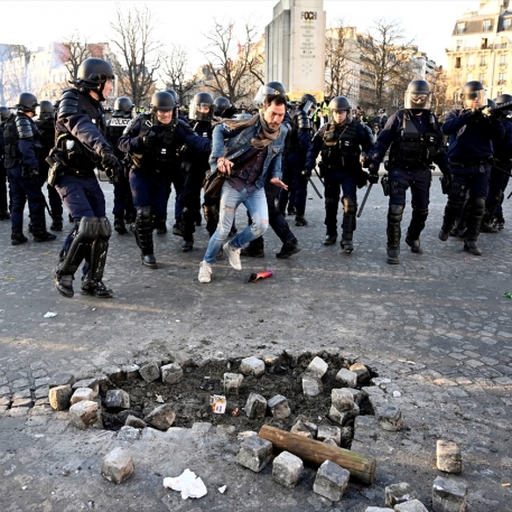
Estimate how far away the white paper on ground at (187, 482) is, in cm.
268.6
